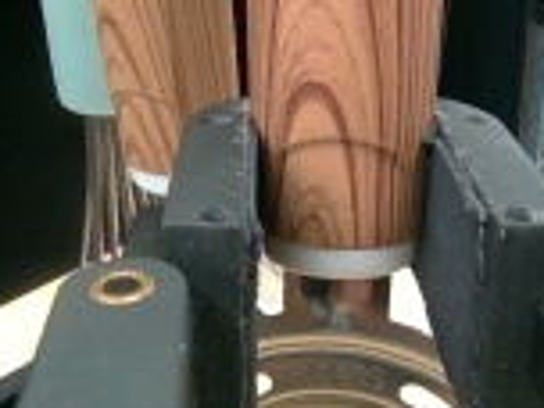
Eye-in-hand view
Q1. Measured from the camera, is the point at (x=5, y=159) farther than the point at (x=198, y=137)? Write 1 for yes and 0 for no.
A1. 1

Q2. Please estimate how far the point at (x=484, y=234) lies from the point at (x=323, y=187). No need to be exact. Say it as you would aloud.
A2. Twenty-four millimetres

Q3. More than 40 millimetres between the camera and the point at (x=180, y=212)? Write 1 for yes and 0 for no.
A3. 1

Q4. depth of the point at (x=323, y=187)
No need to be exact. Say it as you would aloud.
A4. Ninety-six millimetres

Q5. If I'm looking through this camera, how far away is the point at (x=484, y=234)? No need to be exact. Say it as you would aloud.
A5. Seventy-seven millimetres

